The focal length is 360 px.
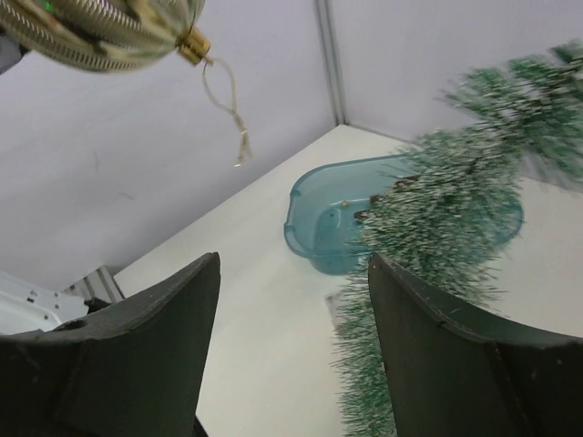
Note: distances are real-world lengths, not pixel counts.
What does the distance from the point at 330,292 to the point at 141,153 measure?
479mm

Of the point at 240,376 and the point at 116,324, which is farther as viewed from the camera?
the point at 240,376

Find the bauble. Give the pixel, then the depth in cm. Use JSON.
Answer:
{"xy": [99, 32], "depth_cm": 10.6}

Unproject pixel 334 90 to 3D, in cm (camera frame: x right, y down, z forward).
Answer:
(10.6, -35.3, 96.4)

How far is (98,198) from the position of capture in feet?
2.360

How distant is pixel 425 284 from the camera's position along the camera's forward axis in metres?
0.105

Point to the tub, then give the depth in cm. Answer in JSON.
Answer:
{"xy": [318, 232], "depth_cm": 69.9}

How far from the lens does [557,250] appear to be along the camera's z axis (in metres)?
0.543

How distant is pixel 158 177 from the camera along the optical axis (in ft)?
2.548

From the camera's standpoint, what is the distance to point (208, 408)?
19.16 inches

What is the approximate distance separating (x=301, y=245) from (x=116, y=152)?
0.426m

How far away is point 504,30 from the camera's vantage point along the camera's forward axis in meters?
0.589

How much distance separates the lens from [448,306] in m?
0.088

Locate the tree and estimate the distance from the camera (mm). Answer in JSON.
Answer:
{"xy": [437, 218], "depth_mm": 205}

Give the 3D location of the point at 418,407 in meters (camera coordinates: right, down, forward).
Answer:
(0.031, 0.047, 0.089)

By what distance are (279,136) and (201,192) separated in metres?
0.247

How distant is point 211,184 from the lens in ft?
2.827

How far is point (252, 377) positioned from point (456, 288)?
370mm

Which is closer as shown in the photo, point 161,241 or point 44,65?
point 44,65

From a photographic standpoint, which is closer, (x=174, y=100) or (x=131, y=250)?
(x=174, y=100)
